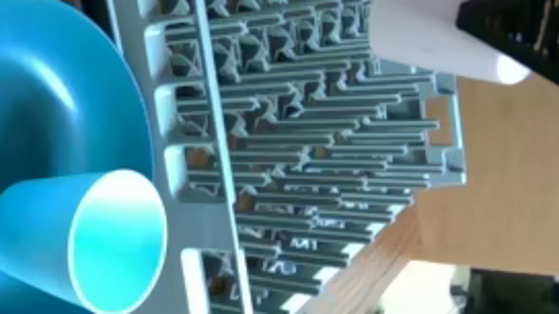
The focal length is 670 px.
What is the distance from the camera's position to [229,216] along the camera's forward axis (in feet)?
1.377

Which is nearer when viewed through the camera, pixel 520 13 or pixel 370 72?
pixel 520 13

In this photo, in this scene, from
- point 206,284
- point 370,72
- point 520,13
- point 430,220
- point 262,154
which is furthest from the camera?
point 430,220

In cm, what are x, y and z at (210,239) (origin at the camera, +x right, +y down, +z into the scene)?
(-4.5, 5.2, 43.2)

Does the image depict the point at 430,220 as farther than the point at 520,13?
Yes

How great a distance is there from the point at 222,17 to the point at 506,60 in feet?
0.794

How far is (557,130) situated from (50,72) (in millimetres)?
693

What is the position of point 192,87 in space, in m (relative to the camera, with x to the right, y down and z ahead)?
(-0.056, -0.044, 0.421)

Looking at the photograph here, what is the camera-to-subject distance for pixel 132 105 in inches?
16.37

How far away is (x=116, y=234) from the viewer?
381mm

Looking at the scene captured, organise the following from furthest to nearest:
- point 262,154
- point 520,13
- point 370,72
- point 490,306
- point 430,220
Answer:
point 430,220 → point 370,72 → point 262,154 → point 520,13 → point 490,306

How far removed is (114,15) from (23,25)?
6.9 cm

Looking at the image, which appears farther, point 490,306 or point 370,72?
point 370,72

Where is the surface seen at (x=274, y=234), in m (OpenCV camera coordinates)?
(-0.008, 0.073, 0.655)

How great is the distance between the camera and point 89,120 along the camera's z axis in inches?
16.53

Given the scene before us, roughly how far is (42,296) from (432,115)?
587mm

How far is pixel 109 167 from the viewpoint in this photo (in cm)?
43.0

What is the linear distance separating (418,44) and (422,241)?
0.653m

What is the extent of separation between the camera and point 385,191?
76.3 cm

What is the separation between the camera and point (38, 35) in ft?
1.209

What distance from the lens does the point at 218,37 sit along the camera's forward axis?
1.786 ft

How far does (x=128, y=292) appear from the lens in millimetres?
363

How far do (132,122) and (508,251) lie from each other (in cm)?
69.6
